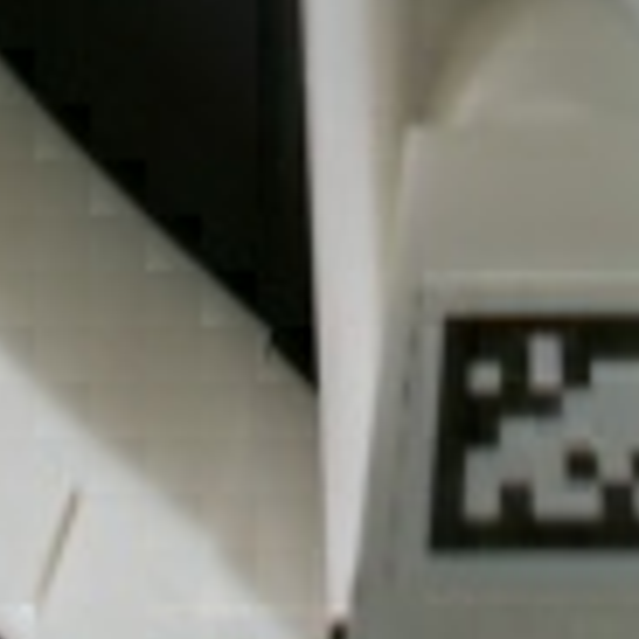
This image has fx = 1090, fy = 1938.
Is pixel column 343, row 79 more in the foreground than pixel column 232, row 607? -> yes
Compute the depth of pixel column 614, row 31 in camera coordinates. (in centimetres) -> 12.9 cm
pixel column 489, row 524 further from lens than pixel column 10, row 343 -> no
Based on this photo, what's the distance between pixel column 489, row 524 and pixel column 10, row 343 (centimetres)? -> 7.6 cm
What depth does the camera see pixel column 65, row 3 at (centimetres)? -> 14.9 cm
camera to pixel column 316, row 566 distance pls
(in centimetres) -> 14.2 cm
